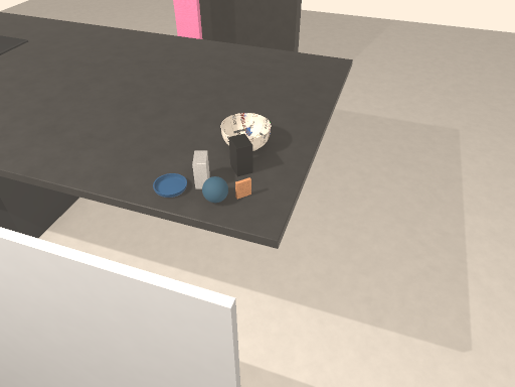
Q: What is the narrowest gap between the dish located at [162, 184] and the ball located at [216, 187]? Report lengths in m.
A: 0.056
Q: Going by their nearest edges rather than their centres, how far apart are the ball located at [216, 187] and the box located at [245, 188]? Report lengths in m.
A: 0.018
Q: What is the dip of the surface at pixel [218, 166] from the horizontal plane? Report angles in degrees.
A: 0
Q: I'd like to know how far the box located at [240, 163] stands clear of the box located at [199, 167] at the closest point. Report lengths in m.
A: 0.069
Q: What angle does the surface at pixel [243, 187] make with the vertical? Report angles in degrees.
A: 1
